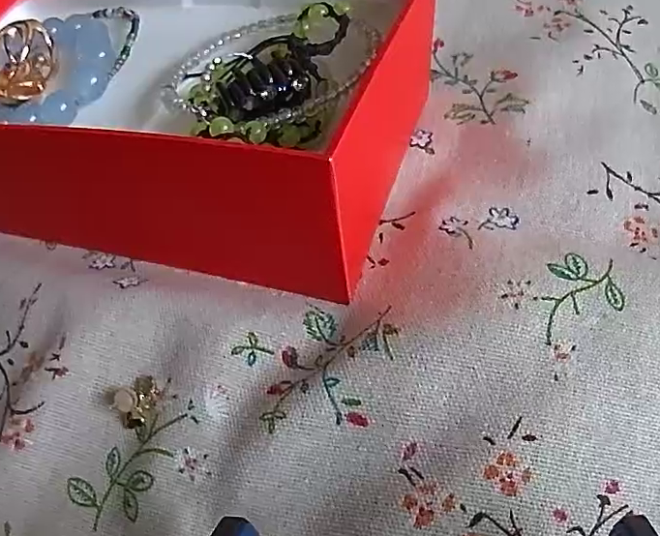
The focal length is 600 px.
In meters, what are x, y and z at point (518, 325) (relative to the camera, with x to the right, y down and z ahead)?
(0.047, 0.014, 0.142)

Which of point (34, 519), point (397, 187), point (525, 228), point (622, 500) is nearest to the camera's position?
point (622, 500)

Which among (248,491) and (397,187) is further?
(397,187)

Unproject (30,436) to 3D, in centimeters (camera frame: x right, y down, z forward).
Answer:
(-8.6, 4.3, 14.8)

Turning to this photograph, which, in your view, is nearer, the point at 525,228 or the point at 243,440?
the point at 243,440

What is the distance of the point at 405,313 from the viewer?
15.0 cm

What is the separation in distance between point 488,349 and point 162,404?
0.085m

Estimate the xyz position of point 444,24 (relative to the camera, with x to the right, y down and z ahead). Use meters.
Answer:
(0.042, -0.099, 0.222)

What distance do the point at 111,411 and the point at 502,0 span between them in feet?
0.694

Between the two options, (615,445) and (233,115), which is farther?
(233,115)

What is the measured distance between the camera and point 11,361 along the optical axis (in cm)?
16.2

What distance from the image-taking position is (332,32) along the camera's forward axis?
0.518ft

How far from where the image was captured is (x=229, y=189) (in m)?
0.134

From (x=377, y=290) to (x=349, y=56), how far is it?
0.064 m

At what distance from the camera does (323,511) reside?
12.8 cm

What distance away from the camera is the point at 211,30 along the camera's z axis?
0.184 metres

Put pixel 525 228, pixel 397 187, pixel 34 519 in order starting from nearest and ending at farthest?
pixel 34 519 → pixel 525 228 → pixel 397 187

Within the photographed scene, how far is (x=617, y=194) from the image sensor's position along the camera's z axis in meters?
0.168

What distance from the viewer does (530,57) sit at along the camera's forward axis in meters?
0.205

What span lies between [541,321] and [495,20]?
0.139 m

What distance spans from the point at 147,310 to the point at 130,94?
6.7 cm

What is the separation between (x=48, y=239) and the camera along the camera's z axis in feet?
0.601

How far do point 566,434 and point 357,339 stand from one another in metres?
0.057
